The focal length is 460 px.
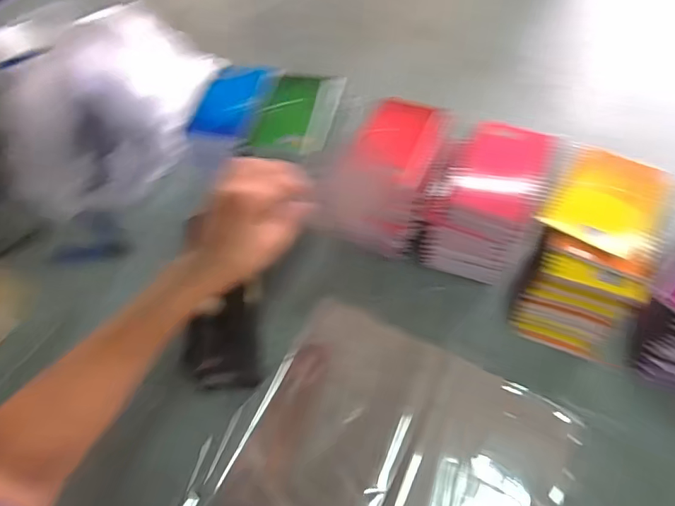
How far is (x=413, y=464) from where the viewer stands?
1.721ft

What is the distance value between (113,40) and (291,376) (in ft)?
1.841

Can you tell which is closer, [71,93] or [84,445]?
[84,445]

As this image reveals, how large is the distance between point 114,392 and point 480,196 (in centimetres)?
39.6

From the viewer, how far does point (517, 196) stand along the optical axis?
1.601ft

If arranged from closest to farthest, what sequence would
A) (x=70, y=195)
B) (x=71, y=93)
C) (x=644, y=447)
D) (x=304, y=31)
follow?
1. (x=644, y=447)
2. (x=71, y=93)
3. (x=70, y=195)
4. (x=304, y=31)

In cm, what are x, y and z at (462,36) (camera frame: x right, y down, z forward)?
(35.5, -61.5, 130.6)

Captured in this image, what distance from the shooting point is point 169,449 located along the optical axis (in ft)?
1.703

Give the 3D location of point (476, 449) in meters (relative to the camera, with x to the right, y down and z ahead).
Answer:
(0.151, 0.215, 0.502)

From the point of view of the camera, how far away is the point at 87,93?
71.1 centimetres

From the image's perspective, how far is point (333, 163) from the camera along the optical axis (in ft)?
1.885

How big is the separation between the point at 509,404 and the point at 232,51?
97.5 centimetres

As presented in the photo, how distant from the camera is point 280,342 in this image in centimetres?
57.4

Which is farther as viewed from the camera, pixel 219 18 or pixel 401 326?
pixel 219 18

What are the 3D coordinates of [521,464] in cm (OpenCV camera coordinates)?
(19.6, 22.5, 48.9)

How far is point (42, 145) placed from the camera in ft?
2.411

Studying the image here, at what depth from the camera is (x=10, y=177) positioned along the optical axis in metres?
0.777

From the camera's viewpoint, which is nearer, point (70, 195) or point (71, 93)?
point (71, 93)

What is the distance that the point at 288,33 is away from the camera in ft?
3.820

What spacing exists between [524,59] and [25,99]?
4.046 feet

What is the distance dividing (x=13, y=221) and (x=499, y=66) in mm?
1262

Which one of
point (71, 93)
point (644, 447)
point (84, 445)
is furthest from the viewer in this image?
point (71, 93)

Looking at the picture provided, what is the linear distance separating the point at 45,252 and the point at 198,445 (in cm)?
43.4
